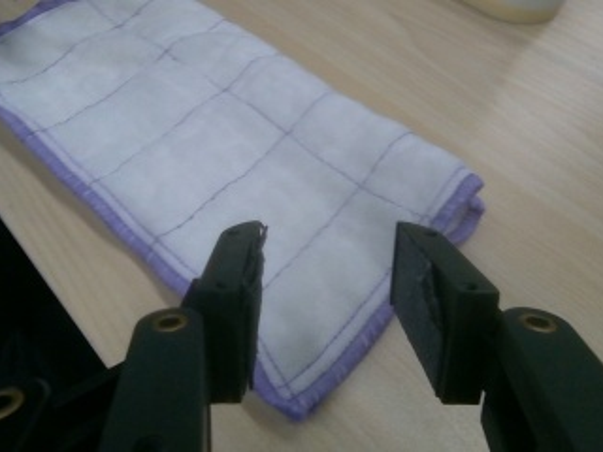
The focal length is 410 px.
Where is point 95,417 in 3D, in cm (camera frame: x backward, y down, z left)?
(-6.1, 2.9, 3.1)

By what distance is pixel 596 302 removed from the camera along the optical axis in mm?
174

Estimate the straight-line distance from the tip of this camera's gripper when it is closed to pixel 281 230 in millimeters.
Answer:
72

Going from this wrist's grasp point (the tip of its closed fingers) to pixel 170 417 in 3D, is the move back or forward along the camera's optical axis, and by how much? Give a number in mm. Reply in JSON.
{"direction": "back", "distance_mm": 63}

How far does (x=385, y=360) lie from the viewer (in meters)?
0.16

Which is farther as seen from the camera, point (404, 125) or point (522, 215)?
point (404, 125)

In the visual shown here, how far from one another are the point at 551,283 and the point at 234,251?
0.496 feet

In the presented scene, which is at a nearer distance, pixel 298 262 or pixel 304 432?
pixel 304 432

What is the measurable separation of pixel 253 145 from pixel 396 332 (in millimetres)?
113

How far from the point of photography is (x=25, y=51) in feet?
0.78

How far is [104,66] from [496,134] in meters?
0.22

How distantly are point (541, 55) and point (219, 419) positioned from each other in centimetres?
27.9

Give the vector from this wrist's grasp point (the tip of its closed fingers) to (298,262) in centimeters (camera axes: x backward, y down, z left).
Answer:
(-6.2, 0.9, 0.7)

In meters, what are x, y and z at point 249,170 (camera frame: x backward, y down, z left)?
(-0.200, -0.027, 0.025)

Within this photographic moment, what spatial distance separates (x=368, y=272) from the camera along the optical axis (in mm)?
174

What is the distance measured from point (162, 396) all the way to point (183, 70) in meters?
0.22

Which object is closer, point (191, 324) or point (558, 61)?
point (191, 324)

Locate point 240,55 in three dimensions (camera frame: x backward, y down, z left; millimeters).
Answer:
(-246, -103, 37)

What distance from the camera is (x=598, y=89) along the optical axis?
0.25 m

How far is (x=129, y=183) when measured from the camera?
0.629ft

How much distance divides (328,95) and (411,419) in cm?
16.5

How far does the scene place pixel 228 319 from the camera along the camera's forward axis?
73 millimetres

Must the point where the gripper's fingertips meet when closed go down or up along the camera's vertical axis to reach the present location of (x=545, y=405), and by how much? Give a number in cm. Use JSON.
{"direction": "down", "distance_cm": 1.7}

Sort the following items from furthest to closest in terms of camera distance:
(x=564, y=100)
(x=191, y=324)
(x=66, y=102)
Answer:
(x=564, y=100)
(x=66, y=102)
(x=191, y=324)

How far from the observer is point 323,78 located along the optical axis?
239mm

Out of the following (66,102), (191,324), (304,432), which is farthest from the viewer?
(66,102)

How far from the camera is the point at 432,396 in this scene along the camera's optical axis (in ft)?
0.49
